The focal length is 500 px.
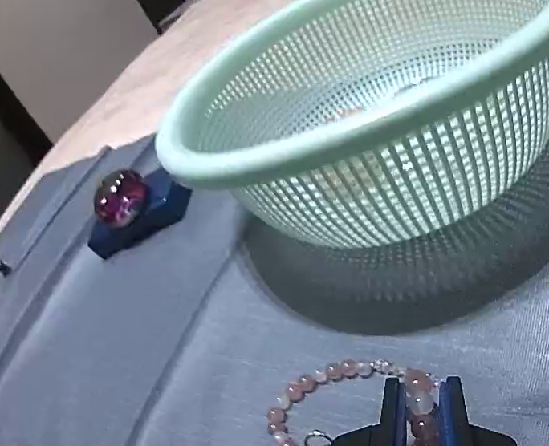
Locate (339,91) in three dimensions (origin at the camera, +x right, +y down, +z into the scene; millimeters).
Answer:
(38, -83, 306)

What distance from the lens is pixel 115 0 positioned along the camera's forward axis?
2.132m

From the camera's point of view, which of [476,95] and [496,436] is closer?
[496,436]

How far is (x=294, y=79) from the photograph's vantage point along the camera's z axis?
0.297m

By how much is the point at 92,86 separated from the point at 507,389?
2.214 meters

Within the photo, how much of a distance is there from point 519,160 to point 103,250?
29.2 cm

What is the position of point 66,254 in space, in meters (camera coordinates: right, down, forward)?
(-0.174, 0.021, 0.382)

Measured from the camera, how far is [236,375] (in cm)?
20.4

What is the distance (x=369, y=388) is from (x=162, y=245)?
193 mm

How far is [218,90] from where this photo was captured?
0.263m

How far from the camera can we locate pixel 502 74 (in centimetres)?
12.2

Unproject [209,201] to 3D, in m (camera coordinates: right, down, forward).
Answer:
(-0.043, -0.014, 0.322)

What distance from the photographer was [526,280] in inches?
6.18

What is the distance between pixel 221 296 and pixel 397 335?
103mm

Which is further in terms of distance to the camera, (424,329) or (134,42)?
(134,42)

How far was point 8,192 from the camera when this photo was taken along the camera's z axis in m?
1.725

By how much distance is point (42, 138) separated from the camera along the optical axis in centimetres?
184.2

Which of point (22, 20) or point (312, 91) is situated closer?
point (312, 91)

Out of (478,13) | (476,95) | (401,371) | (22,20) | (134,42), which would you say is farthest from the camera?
(134,42)

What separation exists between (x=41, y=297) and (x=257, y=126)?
0.746 feet

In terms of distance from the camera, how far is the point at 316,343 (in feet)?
0.631

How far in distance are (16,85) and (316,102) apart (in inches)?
73.90

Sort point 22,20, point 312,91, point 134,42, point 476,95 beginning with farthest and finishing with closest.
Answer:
1. point 134,42
2. point 22,20
3. point 312,91
4. point 476,95
